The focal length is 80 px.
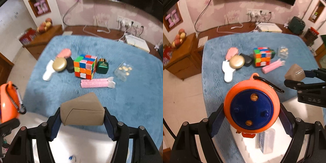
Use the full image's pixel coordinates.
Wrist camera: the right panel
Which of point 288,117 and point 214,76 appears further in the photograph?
point 214,76

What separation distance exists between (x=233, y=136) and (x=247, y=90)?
0.21 metres

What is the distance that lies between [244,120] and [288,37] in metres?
0.53

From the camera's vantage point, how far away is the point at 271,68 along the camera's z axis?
281 mm

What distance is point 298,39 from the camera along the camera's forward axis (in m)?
0.39

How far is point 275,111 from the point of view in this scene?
8.4 cm

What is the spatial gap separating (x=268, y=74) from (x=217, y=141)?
32.0 centimetres

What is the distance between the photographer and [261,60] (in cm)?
26.2

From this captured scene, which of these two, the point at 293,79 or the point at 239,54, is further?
the point at 239,54

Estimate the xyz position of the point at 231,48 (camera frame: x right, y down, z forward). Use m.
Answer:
(-0.057, -0.146, 0.311)

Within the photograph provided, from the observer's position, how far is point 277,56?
0.32 meters

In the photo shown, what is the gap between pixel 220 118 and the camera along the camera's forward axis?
8.6 centimetres

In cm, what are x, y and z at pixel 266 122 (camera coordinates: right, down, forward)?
(2.6, 5.2, 8.4)

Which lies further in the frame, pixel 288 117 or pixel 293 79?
pixel 293 79

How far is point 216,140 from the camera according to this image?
202 millimetres

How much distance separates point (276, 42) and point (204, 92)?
0.42 metres

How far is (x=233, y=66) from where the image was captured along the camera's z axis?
26.4cm

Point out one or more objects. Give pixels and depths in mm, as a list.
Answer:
- tan wedge box [294, 74]: 144 mm
- orange-and-blue round case [252, 109]: 89 mm
- blue mat [215, 77]: 280 mm
- white bin [276, 144]: 198 mm
